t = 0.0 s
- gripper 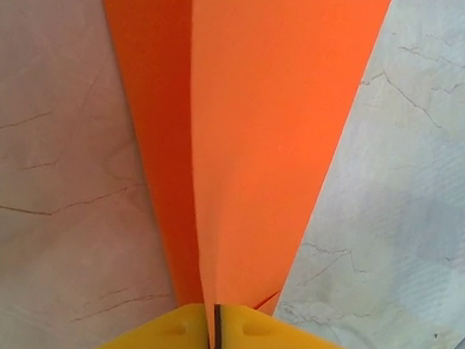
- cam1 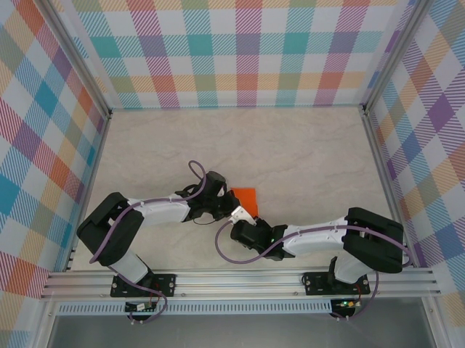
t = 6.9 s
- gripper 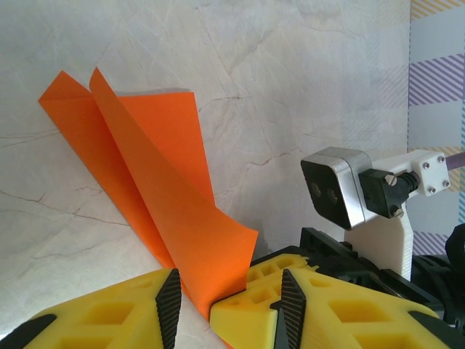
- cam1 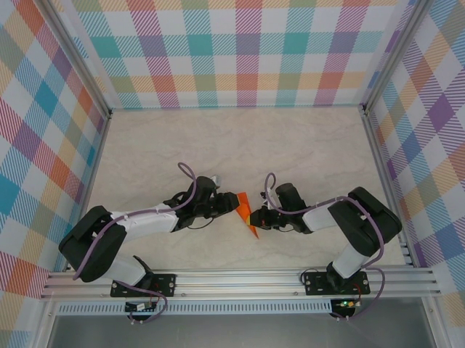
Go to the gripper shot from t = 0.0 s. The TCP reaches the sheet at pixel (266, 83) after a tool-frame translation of 2 cm to the right, 3 cm up and 7 cm forward.
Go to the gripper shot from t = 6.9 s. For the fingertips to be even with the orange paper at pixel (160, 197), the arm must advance 4 cm.
